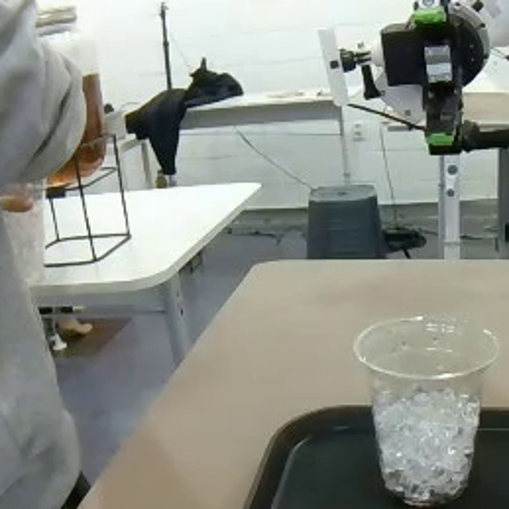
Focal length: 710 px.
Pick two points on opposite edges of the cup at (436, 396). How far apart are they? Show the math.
True span ~ 12.2 cm
Edge pixels: (419, 318), (459, 494)
Apparent span = sqrt((459 - 419)**2 + (494 - 318)**2) = 180 px
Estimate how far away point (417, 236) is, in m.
3.71
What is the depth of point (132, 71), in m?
3.90
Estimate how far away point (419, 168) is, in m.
3.72
